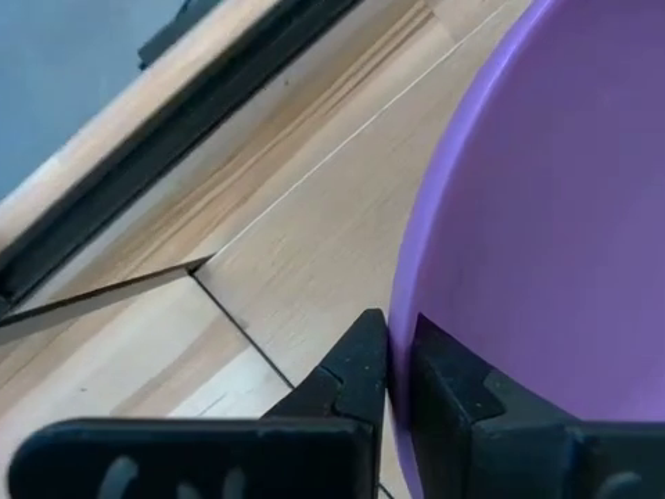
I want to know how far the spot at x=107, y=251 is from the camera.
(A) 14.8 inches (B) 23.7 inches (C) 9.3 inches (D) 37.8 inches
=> C
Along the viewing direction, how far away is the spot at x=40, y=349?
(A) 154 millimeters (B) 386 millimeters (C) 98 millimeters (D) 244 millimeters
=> D
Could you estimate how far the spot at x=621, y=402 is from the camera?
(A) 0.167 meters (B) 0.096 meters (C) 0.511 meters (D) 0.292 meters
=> A
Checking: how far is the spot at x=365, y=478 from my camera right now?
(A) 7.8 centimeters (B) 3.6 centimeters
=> B
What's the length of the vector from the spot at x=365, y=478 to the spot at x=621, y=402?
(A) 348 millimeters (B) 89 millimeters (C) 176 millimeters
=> C
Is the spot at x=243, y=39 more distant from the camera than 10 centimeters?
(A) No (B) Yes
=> B
